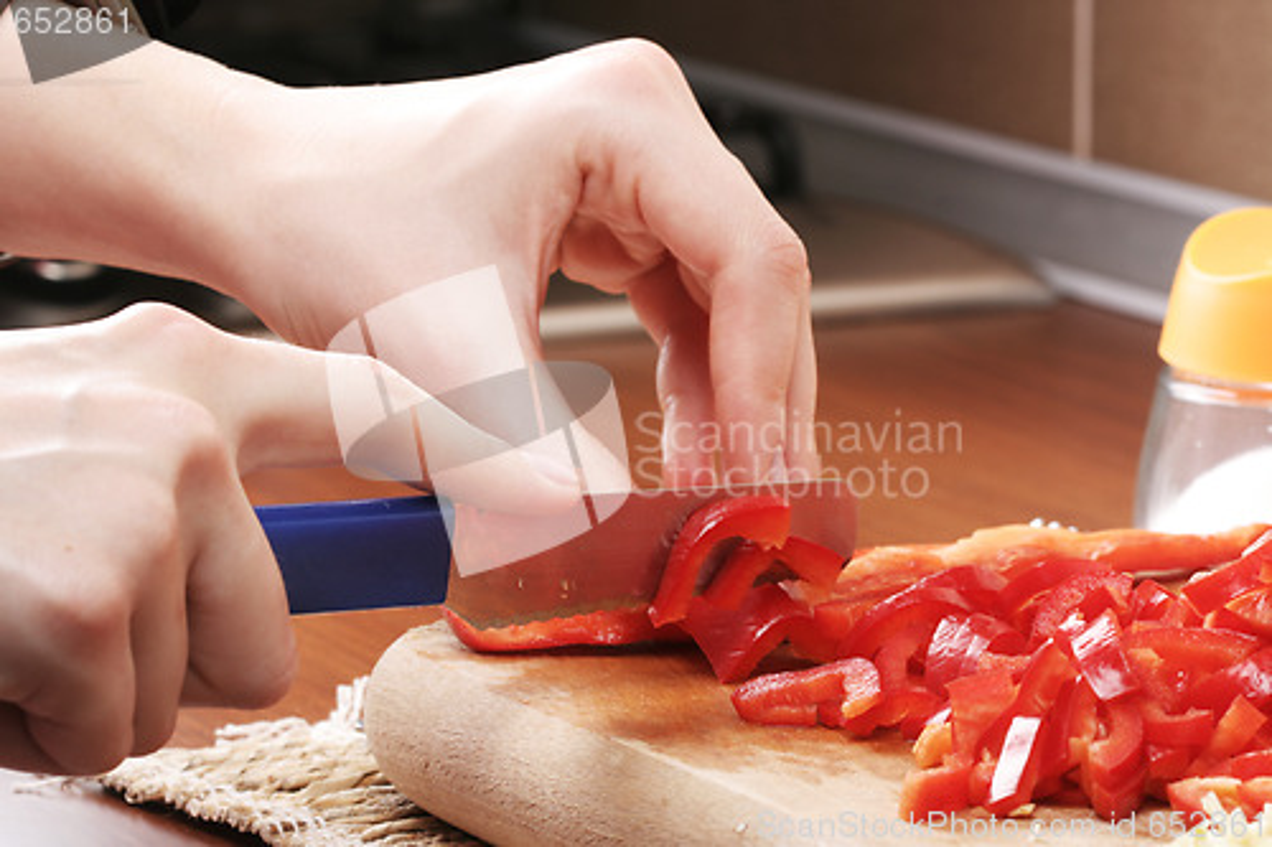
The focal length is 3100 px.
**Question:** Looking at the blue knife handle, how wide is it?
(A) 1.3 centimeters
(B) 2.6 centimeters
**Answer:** (B) 2.6 centimeters

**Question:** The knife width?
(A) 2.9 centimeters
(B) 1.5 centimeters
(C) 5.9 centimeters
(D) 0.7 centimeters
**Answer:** (A) 2.9 centimeters

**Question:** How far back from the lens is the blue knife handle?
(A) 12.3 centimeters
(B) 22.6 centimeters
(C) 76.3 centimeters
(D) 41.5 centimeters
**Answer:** (C) 76.3 centimeters

